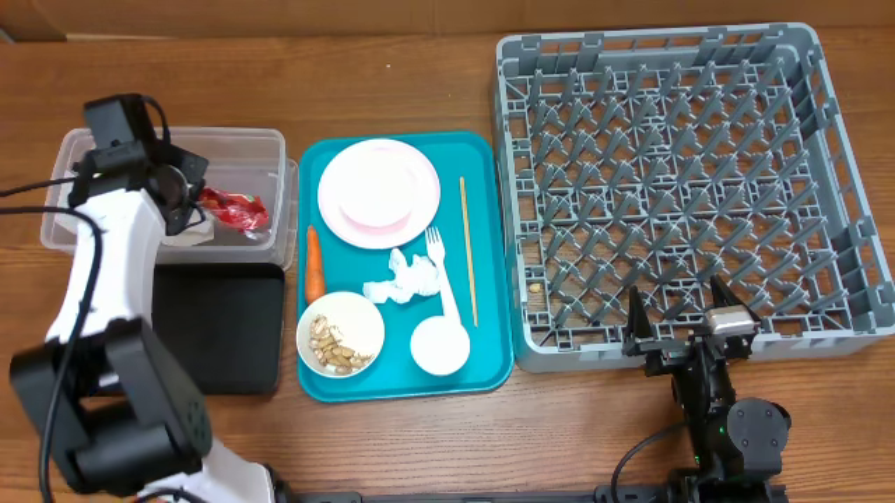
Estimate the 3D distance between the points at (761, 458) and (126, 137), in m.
0.677
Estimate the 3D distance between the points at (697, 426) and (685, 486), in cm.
6.3
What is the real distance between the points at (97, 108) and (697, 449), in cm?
70.1
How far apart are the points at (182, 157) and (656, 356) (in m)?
0.592
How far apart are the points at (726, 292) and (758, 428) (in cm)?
17.9
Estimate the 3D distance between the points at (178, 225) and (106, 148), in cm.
15.6
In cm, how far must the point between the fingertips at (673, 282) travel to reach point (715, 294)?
5.1
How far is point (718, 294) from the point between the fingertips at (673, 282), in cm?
5.3
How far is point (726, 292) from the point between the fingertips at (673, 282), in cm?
5.8
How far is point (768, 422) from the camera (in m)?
0.591
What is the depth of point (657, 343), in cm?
69.0
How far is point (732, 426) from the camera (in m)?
0.590
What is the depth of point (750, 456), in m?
0.579
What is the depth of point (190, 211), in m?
0.782
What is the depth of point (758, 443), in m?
0.584
